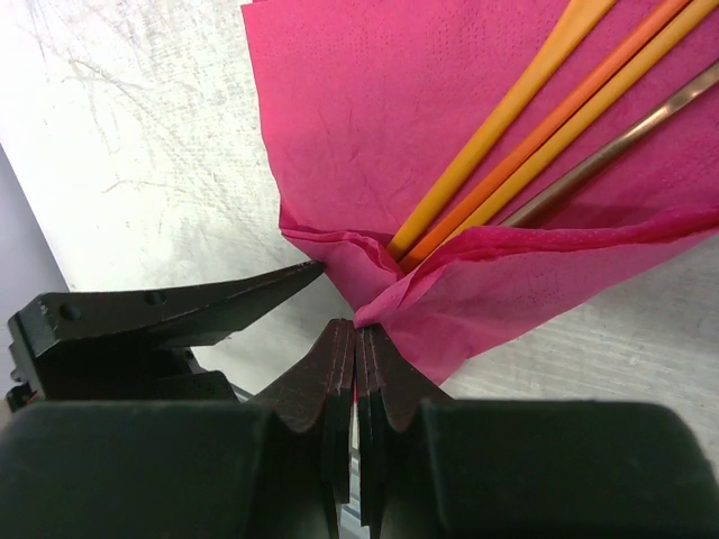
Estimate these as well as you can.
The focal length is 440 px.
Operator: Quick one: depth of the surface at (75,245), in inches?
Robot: About 20.0 inches from the camera.
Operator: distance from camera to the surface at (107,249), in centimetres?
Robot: About 44.4 centimetres.
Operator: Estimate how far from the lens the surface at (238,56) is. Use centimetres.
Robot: 21.3 centimetres.
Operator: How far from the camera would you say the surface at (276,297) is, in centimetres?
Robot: I'd estimate 21.8 centimetres.
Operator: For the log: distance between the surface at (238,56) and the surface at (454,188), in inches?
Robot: Just about 5.1 inches.
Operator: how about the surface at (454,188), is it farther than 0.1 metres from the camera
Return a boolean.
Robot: true
